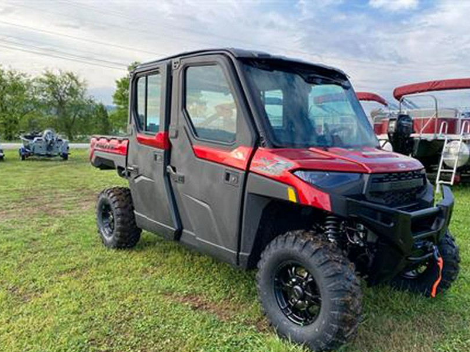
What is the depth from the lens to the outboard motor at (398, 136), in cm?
375.8
